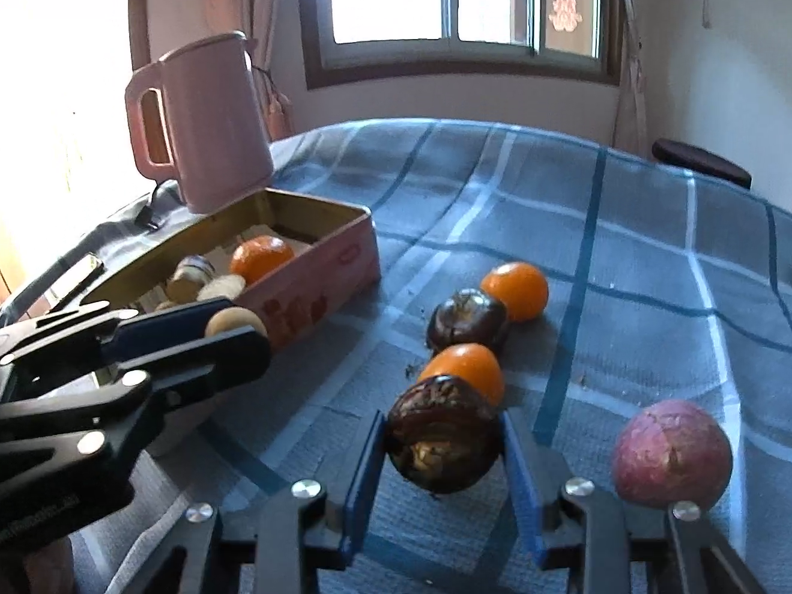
### If the lens is focused on the dark wrinkled fruit at (x=442, y=427), should I tell the photographer to turn the focus farther or nearer to sharpen the pink kettle?
farther

### If the dark wrinkled fruit at (x=442, y=427) were pushed directly away from the pink kettle, would it move to the right or left in the image?
right

### Suppose a radar at the camera lens pinged once. Would the echo off the pink fruit at (x=672, y=451) arrive after the echo off the pink kettle?
no

### In pixel coordinates where y counts downward from the top row, which of the pink fruit at (x=672, y=451) or the pink kettle has the smaller y value?
the pink kettle

### With pixel columns counted from the left edge, is the pink kettle's column minus the centre column positive or negative?
negative

